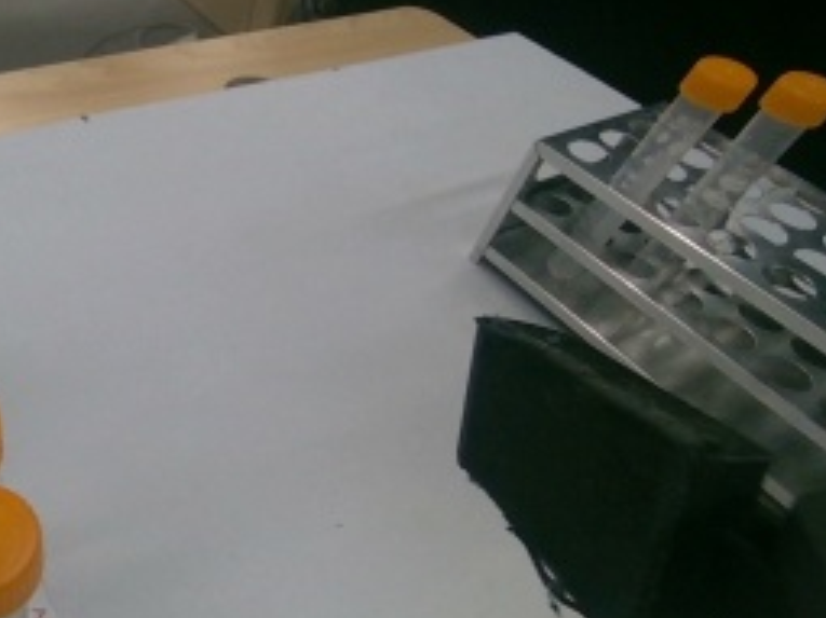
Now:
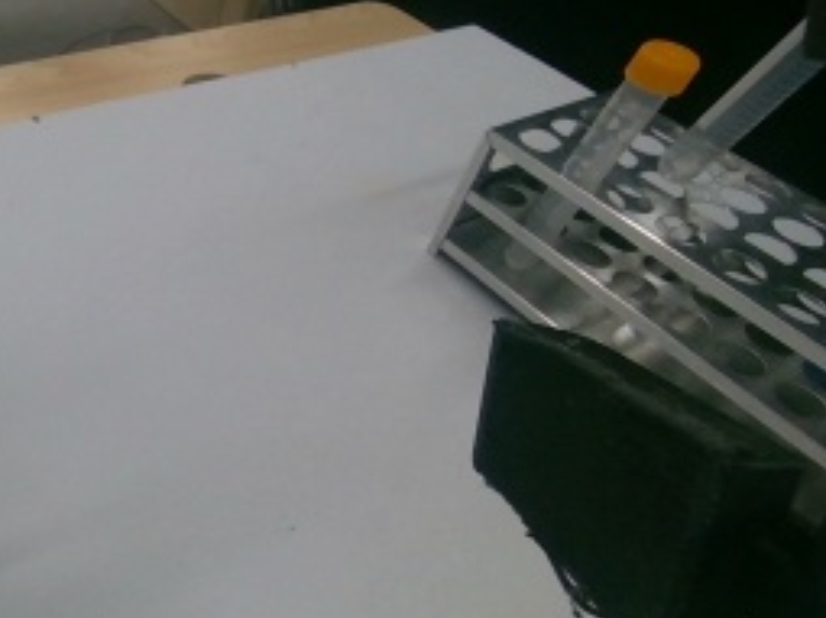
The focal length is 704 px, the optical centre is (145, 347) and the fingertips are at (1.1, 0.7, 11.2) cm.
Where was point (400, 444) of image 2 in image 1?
[441, 447]
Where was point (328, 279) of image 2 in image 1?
[372, 284]
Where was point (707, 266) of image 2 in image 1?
[755, 280]
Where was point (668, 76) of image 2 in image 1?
[724, 91]
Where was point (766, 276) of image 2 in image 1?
[815, 292]
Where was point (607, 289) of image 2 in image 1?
[650, 299]
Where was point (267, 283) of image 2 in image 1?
[312, 286]
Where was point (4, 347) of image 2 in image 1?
[58, 342]
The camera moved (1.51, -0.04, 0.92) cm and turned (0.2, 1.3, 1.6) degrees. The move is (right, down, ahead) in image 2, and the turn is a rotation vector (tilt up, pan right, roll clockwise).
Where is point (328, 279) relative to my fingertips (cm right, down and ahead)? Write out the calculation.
In image 1: (372, 284)
Lens distortion: small
With the camera's turn undone = (372, 284) rotated by (-0.2, -1.3, -1.6) degrees = (353, 281)
Shift in x = 353 − 328 = 25 px
Pixels from centre = 353 − 145 = 208 px
Depth = (focal length × move right − pixels from centre × move ahead) / shift = (704 × 1.51 − 208 × 0.92) / 25 = (1063.04 − 191.36) / 25 = 871.68 / 25 = 34.9 cm
Right of the camera = (x − centre x) × depth / focal length = (328 − 145) × 34.9 / 704 = 9.1 cm
Down from the camera = (y − centre y) × depth / focal length = (279 − 347) × 34.9 / 704 = -3.4 cm
Offset = (right, down, depth) − fingertips = (9.1, -3.4, 34.9) − (1.1, 0.7, 11.2) = (8.0, -4.1, 23.7) cm
Between the fingers? no
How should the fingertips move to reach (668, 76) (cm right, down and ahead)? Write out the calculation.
In image 1: (724, 91)
Lens distortion: small
With the camera's turn undone = (724, 91) rotated by (-0.2, -1.3, -1.6) degrees = (690, 83)
Shift in x = 690 − 668 = 22 px
Pixels from centre = 690 − 145 = 545 px
Depth = (focal length × move right − pixels from centre × move ahead) / shift = (704 × 1.51 − 545 × 0.92) / 22 = (1063.04 − 501.4) / 22 = 561.64 / 22 = 25.5 cm
Right of the camera ≈ 19.2 cm
Down from the camera ≈ -10.0 cm
Offset = (right, down, depth) − fingertips = (19.2, -10.0, 25.5) − (1.1, 0.7, 11.2) = (18.1, -10.7, 14.3) cm
Between the fingers? no
